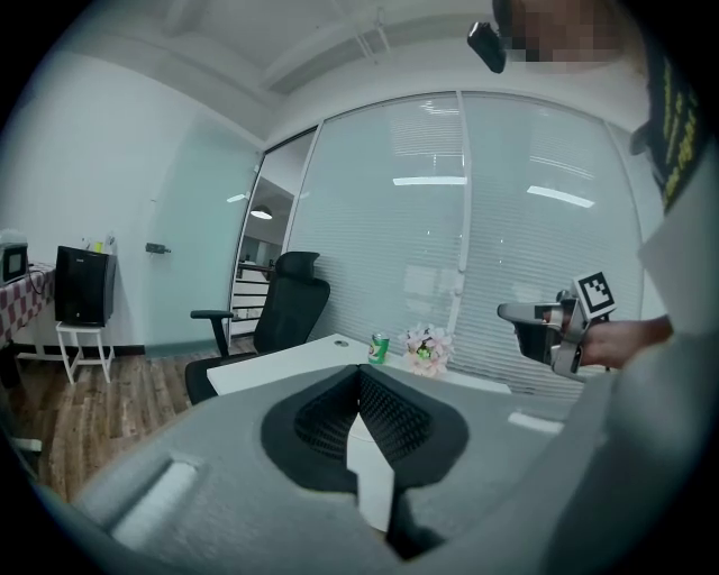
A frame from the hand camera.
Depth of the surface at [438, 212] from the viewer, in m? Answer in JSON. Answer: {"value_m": 0.732}
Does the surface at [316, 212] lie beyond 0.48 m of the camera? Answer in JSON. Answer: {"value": true}
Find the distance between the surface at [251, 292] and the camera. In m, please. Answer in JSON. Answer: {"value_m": 2.020}
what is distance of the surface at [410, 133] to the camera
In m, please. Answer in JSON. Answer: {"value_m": 0.804}
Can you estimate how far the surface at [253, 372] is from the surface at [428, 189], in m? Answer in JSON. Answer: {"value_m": 1.034}
